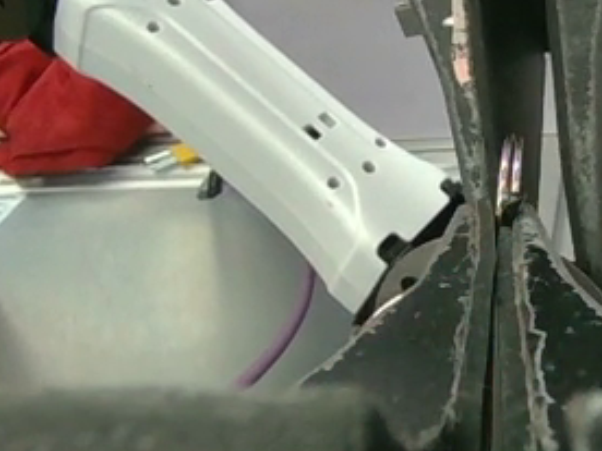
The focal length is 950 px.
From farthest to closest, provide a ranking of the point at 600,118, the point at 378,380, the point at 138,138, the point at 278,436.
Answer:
the point at 138,138
the point at 600,118
the point at 378,380
the point at 278,436

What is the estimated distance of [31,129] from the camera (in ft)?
2.80

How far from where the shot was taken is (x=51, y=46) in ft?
1.52

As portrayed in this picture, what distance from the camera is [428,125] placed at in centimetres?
75.8

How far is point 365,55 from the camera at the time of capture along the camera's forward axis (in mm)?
738

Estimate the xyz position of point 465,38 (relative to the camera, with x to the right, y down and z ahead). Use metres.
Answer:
(0.028, -0.032, 0.160)

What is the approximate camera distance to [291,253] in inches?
26.95

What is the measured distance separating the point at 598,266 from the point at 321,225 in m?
0.28

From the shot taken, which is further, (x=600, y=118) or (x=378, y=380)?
(x=600, y=118)

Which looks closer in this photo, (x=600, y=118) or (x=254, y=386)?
(x=600, y=118)

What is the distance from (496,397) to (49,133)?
805 millimetres

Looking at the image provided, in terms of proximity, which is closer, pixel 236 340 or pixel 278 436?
pixel 278 436

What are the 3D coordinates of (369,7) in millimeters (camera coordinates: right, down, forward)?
(52, -166, 711)

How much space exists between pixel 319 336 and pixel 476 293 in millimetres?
507

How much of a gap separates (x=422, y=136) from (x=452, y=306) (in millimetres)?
677

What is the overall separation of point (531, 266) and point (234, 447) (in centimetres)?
8.0

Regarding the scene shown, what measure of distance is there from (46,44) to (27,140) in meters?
0.41

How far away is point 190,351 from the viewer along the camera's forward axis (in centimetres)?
62.9

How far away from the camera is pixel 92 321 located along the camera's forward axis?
2.232ft

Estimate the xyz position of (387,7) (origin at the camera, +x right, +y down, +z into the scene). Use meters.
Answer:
(0.065, -0.165, 0.706)

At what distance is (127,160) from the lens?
0.85m

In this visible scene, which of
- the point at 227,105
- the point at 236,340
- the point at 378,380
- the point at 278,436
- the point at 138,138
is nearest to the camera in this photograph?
the point at 278,436

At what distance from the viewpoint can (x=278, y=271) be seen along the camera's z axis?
673mm
